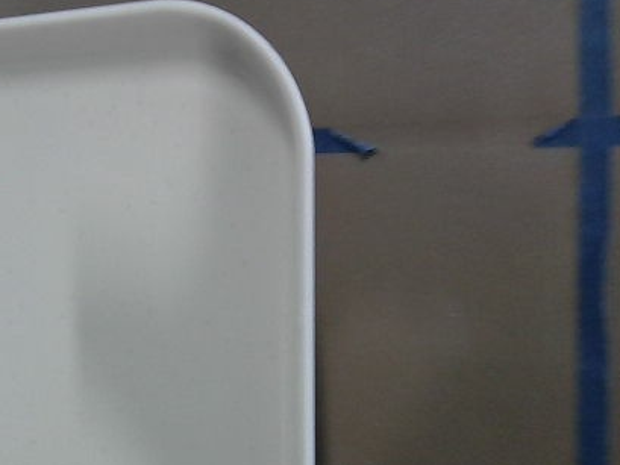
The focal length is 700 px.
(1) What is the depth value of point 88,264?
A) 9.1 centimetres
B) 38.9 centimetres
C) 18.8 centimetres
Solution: C) 18.8 centimetres
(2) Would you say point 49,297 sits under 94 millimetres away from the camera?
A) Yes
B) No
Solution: B) No
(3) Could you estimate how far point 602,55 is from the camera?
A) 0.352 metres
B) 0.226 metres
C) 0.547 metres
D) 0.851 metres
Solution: B) 0.226 metres
